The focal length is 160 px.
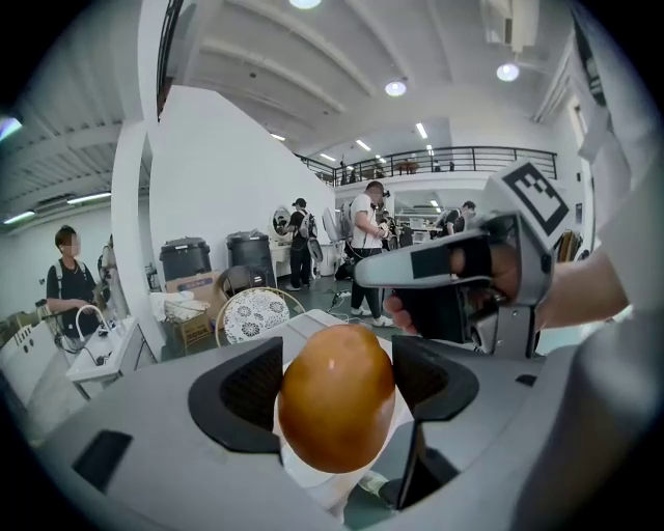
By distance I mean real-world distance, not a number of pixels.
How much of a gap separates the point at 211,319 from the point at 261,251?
1.065 meters

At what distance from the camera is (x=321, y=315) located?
0.796m

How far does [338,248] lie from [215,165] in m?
2.937

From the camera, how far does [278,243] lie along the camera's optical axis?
293.3 centimetres

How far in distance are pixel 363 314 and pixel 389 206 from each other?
4.054 m

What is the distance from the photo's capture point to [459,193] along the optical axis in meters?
3.932

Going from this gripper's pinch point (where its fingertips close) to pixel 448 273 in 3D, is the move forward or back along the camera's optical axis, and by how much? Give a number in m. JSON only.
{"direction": "back", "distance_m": 0.018}

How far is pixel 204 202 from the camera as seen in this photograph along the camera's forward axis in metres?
1.870

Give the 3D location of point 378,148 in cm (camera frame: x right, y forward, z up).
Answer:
(223.0, 675.5, 584.6)

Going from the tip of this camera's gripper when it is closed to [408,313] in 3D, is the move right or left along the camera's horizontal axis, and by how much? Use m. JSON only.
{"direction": "right", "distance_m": 0.059}

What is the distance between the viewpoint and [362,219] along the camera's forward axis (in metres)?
1.562

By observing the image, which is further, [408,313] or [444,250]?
[408,313]

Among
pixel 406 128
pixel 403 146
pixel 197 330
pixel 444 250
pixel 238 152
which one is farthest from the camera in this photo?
pixel 403 146

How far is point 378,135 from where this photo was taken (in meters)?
5.622

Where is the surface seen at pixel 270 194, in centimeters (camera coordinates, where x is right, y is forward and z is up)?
(-119.1, 267.6, 130.2)

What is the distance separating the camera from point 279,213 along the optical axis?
9.418ft

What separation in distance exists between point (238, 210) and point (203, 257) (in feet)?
3.676

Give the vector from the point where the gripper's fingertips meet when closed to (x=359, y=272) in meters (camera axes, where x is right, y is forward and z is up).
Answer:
(0.013, 0.018, 0.047)

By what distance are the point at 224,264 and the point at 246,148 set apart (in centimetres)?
202.8

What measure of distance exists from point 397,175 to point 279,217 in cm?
395.5

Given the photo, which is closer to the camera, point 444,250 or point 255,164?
point 444,250

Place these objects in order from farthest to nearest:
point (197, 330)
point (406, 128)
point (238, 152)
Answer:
point (406, 128)
point (238, 152)
point (197, 330)

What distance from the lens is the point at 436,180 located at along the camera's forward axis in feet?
12.571

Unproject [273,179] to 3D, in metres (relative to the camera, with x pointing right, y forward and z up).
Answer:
(-1.151, 2.666, 1.600)

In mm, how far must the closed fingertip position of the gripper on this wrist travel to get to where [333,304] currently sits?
2306

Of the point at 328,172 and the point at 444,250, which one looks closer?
the point at 444,250

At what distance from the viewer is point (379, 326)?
1887 mm
